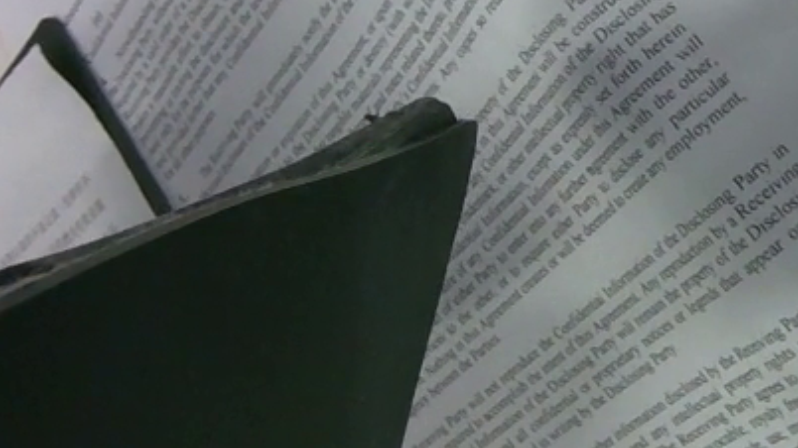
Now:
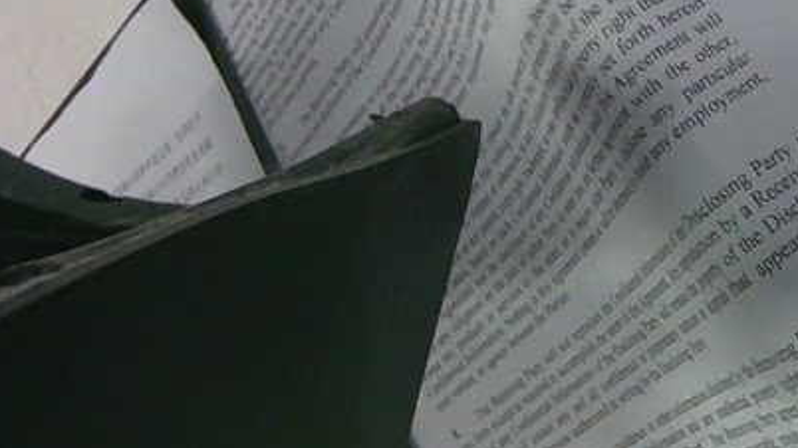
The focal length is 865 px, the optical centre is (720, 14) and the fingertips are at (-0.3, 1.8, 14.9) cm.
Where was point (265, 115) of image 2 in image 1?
[160, 169]
